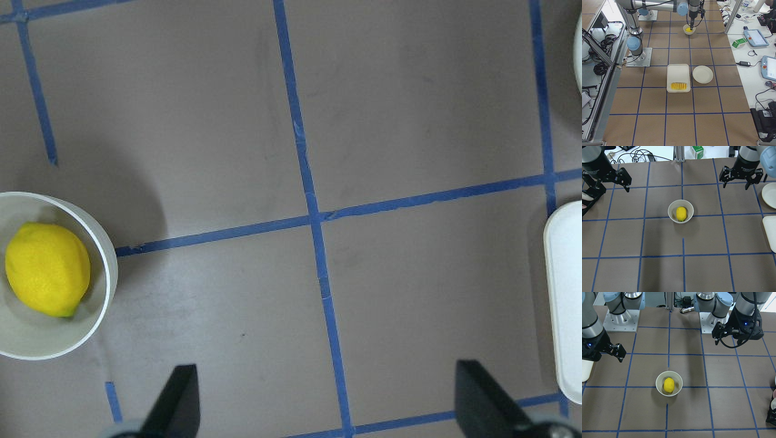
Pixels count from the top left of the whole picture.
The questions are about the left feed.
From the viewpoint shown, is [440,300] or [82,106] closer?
[82,106]

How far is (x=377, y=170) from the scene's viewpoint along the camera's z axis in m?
0.420

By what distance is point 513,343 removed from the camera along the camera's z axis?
0.450m

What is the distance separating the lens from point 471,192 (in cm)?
42.3

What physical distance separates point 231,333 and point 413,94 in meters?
0.304

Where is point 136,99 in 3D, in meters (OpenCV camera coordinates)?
(-0.151, -0.116, 0.409)

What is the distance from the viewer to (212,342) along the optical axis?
44.9cm

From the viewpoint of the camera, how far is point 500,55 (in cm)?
40.2

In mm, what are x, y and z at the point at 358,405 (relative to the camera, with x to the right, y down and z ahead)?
(72, 203, 461)

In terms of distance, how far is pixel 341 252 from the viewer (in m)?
0.433

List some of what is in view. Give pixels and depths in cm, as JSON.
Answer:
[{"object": "bowl", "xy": [55, 345], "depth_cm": 38.8}, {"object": "lemon", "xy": [48, 269], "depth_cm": 37.7}]

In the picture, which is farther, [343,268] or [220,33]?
[343,268]

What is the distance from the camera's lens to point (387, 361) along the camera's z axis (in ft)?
1.485

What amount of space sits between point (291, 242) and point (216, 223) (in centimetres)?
7.9

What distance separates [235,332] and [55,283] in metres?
0.178

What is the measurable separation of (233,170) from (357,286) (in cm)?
17.4

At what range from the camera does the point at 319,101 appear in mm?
409
